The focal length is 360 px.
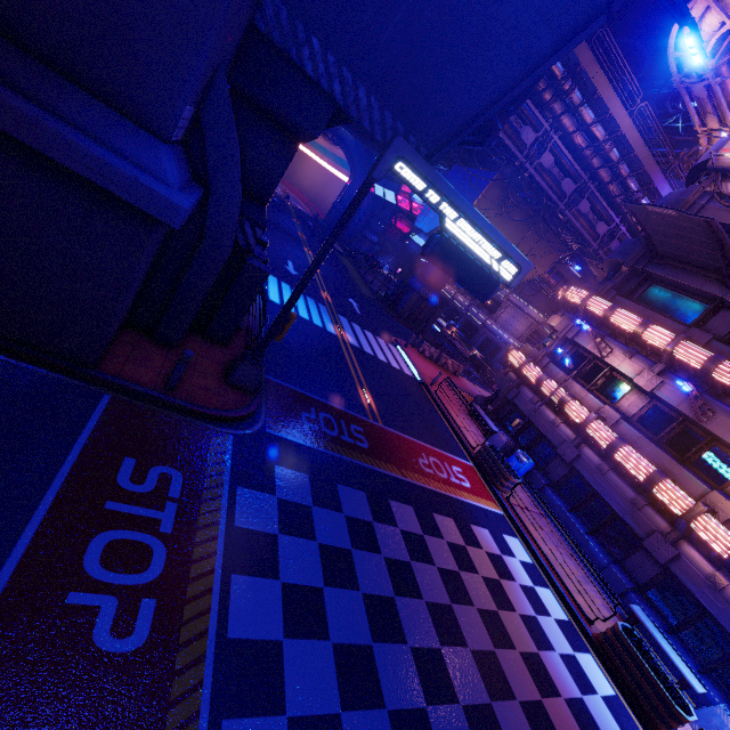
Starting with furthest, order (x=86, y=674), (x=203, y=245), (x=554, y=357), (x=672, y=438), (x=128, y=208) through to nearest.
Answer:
(x=554, y=357), (x=672, y=438), (x=203, y=245), (x=128, y=208), (x=86, y=674)

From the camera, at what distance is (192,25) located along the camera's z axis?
5.43m

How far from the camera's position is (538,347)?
861 inches

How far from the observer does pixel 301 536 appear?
752 centimetres

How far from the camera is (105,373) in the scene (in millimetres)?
7469

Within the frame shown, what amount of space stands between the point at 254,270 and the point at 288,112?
3.95 meters

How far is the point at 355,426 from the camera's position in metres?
12.7

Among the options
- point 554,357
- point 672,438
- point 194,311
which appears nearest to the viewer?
point 194,311

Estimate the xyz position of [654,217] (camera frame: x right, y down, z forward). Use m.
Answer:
(12.36, -6.31, 15.60)

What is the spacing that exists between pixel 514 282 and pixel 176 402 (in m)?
9.44

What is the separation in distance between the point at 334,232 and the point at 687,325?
1726 centimetres

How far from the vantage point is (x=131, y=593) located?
4.99 m

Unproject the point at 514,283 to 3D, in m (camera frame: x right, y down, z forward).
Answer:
(4.35, -2.37, 10.59)

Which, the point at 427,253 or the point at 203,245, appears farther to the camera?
the point at 427,253

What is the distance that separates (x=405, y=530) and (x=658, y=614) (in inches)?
449

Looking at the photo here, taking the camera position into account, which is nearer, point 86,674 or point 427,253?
point 86,674

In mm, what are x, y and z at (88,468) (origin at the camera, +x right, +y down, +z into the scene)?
(-4514, 1685, 5957)

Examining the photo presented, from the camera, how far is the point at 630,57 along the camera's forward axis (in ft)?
172

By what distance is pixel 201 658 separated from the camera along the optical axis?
16.1ft

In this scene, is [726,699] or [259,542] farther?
[726,699]

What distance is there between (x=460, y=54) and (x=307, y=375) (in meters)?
9.93

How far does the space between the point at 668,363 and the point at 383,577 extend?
15657 mm

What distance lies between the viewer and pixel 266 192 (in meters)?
10.1
